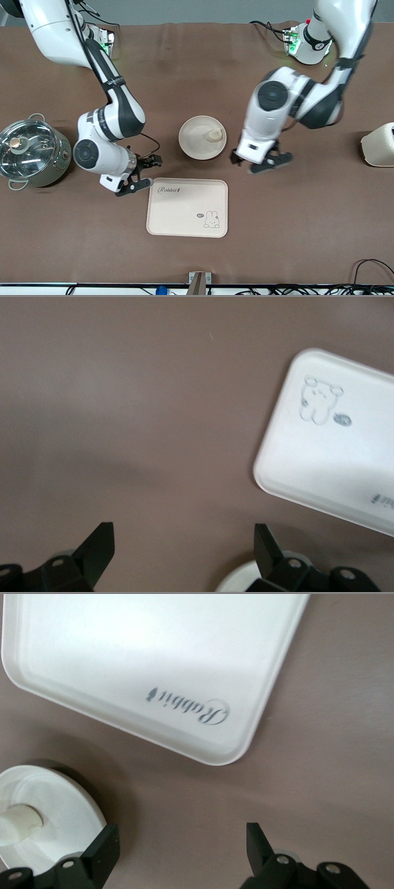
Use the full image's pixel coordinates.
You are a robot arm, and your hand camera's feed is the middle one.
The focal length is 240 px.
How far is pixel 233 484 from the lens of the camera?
36.1 cm

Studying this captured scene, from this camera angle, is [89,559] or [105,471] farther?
[105,471]

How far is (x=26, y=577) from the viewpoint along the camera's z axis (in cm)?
10.3

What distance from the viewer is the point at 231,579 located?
35.6 cm

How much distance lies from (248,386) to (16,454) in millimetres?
369

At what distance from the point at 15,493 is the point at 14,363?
199mm

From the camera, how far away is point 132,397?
35.7cm

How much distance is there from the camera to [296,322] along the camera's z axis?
348 mm

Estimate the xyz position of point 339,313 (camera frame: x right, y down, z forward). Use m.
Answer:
(0.206, -0.197, 0.347)

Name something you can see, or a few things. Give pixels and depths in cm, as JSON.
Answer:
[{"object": "tray", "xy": [334, 451], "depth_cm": 35.0}]

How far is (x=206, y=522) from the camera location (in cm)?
36.4

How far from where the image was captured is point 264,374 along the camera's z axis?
1.157ft

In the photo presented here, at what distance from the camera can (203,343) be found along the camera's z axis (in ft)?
1.155

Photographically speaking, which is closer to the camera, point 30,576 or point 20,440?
point 30,576

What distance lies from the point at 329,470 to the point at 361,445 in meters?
0.059

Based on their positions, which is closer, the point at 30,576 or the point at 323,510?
the point at 30,576

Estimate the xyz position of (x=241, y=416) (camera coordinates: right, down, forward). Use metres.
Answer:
(0.064, -0.046, 0.356)

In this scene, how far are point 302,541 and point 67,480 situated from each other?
1.224ft
